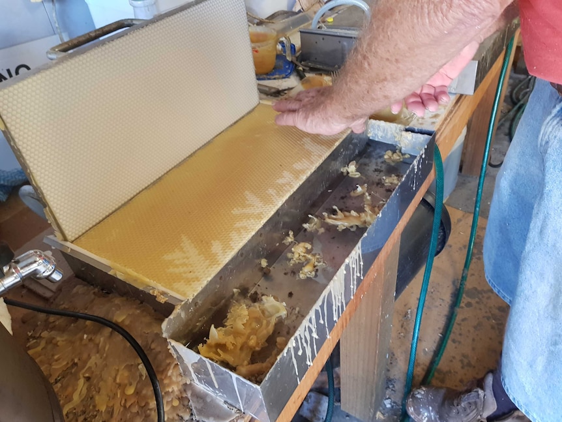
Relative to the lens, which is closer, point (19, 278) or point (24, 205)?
point (19, 278)

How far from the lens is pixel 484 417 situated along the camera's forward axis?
114cm

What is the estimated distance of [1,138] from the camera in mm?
1150

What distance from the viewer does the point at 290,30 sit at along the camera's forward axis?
141 centimetres

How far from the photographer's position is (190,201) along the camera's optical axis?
684mm

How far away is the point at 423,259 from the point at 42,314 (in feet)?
3.33

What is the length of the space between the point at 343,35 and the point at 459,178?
1189 mm

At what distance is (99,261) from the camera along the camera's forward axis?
586mm

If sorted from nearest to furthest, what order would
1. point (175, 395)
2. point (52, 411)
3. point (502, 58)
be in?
point (52, 411) < point (175, 395) < point (502, 58)

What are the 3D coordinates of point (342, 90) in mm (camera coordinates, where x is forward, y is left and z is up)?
(636, -93, 182)

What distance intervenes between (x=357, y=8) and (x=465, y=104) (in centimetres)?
50

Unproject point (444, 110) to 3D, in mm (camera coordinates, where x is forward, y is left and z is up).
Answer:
(934, -365, 224)

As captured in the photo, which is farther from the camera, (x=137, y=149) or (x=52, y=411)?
(x=137, y=149)

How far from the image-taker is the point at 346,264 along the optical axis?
57 cm

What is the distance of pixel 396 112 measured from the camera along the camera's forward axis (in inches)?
32.7

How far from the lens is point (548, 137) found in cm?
67

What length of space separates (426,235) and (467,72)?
0.43 meters

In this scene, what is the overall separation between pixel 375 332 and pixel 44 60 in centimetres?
121

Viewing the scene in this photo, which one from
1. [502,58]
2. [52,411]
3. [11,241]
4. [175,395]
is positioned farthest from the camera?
[502,58]

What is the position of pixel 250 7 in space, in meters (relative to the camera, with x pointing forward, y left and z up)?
(1.53, 0.11, 0.74)

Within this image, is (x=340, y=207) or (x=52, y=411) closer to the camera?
(x=52, y=411)

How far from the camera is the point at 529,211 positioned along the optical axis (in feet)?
2.89

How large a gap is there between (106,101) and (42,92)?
0.31ft
